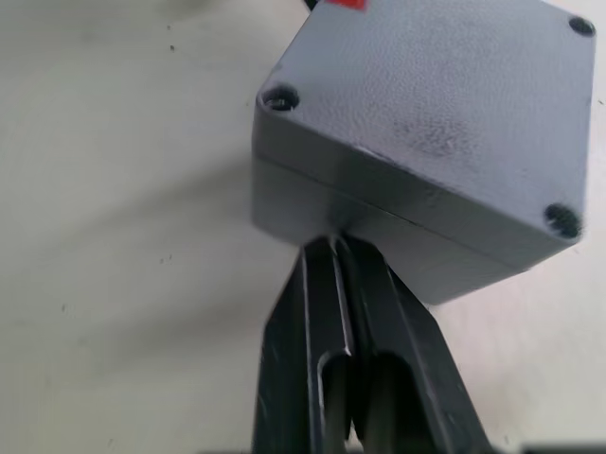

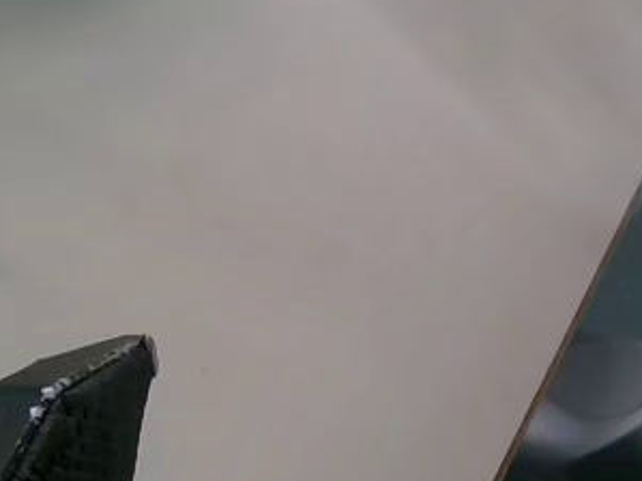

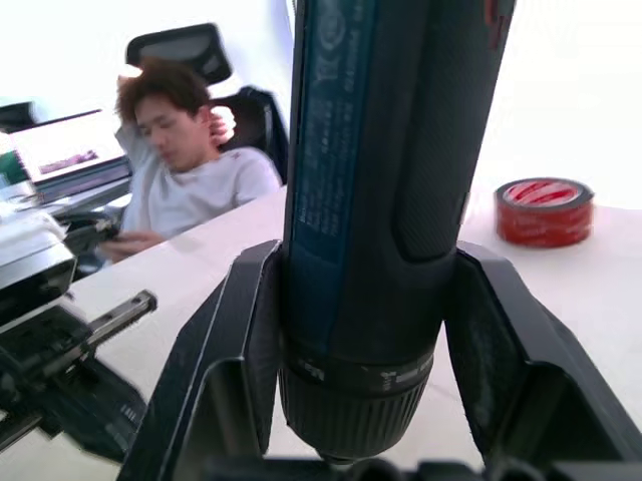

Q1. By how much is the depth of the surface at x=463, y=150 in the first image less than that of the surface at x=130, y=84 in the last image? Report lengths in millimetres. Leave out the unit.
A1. 914

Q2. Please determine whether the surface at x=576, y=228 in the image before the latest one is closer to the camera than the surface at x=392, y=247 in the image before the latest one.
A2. Nope.

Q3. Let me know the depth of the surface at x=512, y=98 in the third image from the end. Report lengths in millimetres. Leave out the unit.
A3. 86

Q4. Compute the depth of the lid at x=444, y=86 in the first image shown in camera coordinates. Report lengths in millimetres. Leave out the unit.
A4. 84

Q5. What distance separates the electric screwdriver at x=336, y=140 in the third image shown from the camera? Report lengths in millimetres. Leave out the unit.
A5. 63

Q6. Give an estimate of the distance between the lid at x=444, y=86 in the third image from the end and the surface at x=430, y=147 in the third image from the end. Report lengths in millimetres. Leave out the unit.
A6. 19

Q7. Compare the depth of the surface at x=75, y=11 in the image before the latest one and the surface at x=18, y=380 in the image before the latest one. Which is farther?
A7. surface at x=75, y=11 in the image before the latest one

